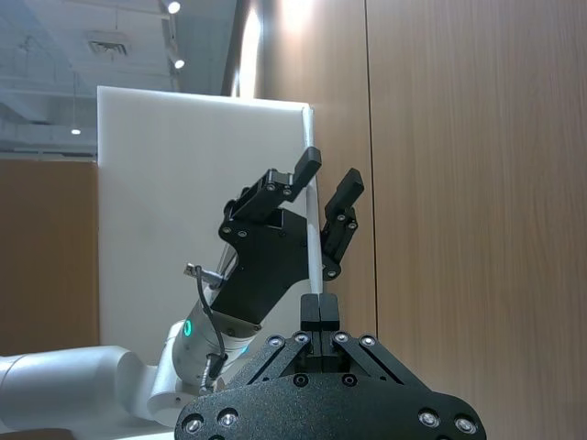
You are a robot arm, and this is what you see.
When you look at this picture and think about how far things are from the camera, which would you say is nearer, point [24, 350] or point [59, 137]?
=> Point [24, 350].
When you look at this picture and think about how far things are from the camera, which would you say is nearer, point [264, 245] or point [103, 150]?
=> Point [264, 245].
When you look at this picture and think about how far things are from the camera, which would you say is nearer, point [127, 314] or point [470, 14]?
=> Point [470, 14].
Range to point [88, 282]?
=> 807 mm.
